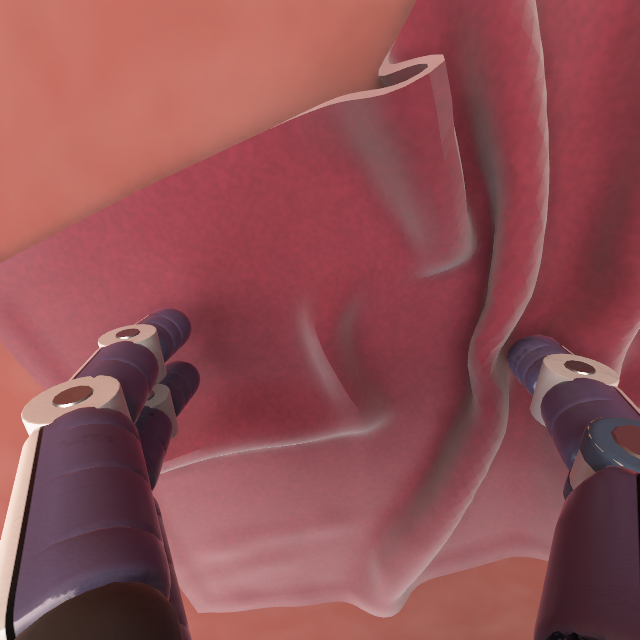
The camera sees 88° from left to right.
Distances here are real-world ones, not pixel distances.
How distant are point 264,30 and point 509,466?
22.4cm

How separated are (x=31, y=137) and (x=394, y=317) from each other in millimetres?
162

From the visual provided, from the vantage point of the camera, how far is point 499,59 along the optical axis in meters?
0.094

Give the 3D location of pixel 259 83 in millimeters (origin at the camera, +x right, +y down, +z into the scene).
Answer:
(-22, -85, 118)

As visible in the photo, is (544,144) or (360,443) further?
(360,443)

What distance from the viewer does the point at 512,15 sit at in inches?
3.52

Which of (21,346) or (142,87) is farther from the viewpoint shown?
(21,346)

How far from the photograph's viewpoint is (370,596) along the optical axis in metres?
0.210

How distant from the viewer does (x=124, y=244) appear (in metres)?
0.138

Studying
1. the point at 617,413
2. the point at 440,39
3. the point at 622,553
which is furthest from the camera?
the point at 440,39

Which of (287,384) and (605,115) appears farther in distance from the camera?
(287,384)

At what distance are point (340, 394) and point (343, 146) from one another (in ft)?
0.330

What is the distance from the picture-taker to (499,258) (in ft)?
0.366

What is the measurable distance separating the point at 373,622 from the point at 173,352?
271mm

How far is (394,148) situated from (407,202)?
0.066ft

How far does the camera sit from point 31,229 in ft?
0.465

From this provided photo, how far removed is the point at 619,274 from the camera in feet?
0.379

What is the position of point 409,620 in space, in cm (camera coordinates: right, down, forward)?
(6.7, 22.5, 24.6)

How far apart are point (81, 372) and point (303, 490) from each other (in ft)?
0.487

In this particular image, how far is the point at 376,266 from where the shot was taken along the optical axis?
13.7 centimetres

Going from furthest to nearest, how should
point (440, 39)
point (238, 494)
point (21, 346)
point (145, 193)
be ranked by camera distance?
1. point (238, 494)
2. point (21, 346)
3. point (145, 193)
4. point (440, 39)

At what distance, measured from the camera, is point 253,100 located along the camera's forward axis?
12.0 centimetres

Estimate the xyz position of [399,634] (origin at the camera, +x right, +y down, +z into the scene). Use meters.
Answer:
(0.061, 0.243, 0.254)
